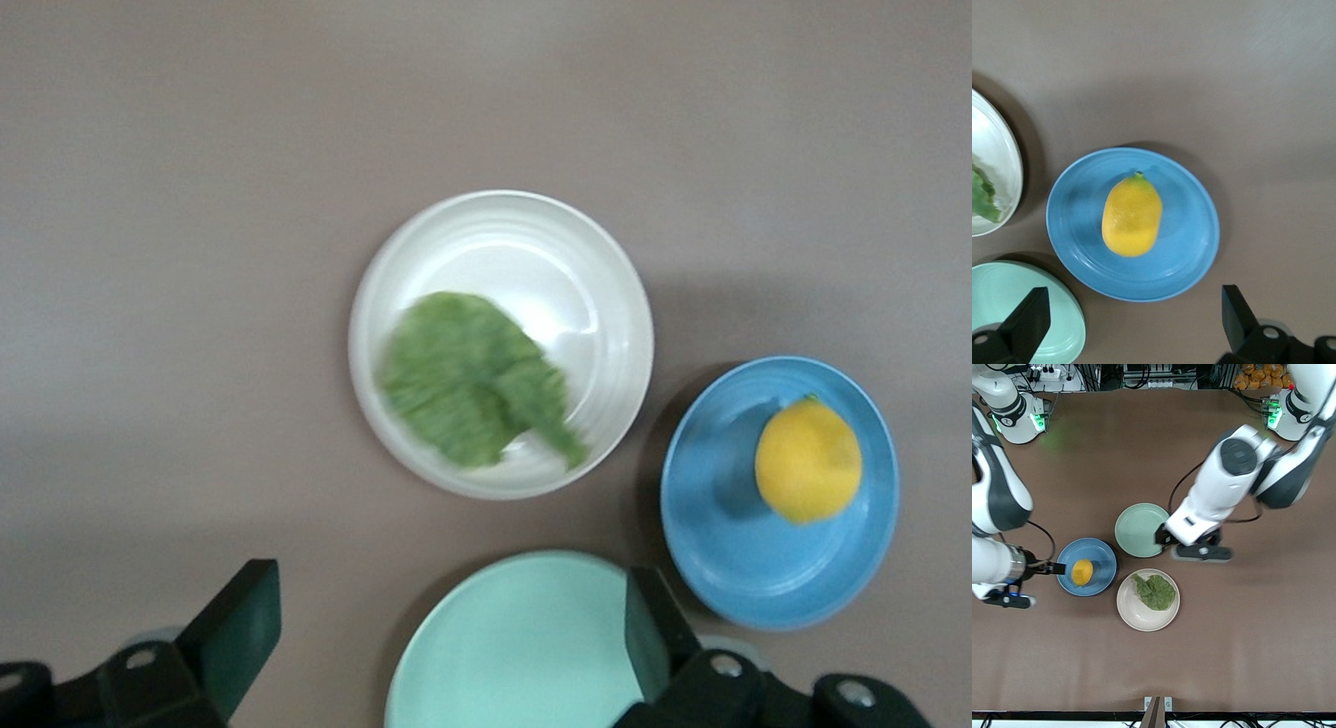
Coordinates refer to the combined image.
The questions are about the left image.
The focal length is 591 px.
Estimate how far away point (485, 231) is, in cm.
39.3
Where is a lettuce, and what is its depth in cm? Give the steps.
Position in the image: (473, 380)
Endpoints: (431, 447), (536, 344)
Span in pixels = √((536 − 431)² + (447 − 344)²) = 147 px
Actual span ≈ 9.9 cm
Depth = focal length × actual span / span in pixels = 591 × 9.9 / 147 = 39.8 cm
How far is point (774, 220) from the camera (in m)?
0.452
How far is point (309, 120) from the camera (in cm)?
37.7
